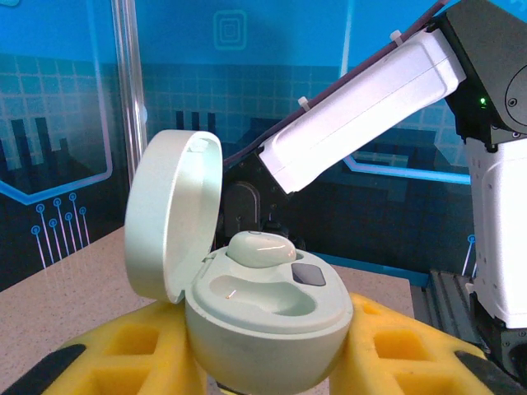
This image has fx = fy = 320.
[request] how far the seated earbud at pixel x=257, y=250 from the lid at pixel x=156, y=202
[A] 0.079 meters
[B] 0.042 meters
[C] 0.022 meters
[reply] B
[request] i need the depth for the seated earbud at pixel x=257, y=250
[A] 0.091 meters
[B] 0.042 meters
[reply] A
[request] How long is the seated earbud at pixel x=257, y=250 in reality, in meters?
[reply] 0.020 meters
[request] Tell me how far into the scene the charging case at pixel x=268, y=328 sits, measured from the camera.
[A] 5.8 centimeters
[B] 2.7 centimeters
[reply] A
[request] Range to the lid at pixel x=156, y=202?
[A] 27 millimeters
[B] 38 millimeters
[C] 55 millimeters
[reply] C
